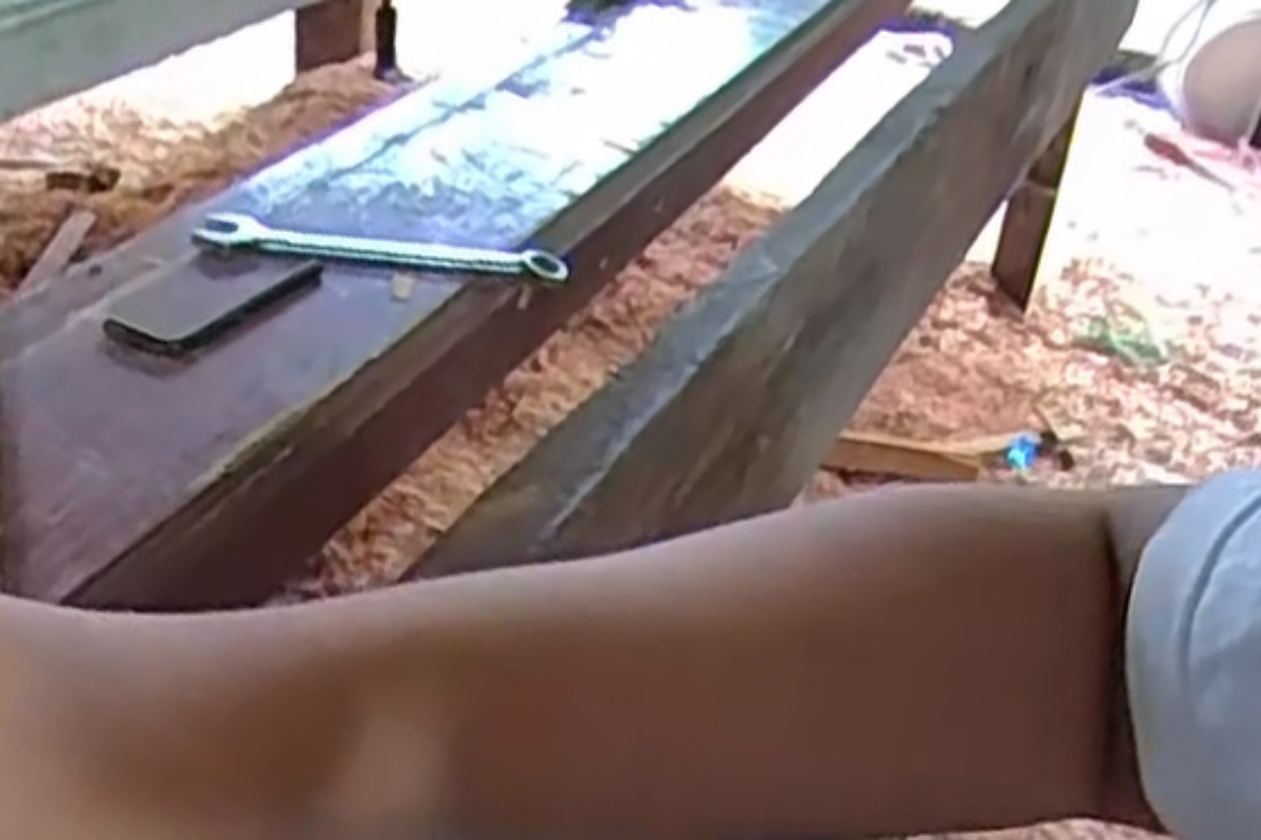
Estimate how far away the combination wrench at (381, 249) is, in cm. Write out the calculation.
Edges: (195, 228), (568, 268)
Real size across the view: about 13.2 cm
Size in the image = sqrt((568 - 195)^2 + (268 - 228)^2) = 375 px
Focal length: about 1470 px
Depth = focal length * real size / size in the image = 1470 * 13.2 / 375 = 51.7 cm
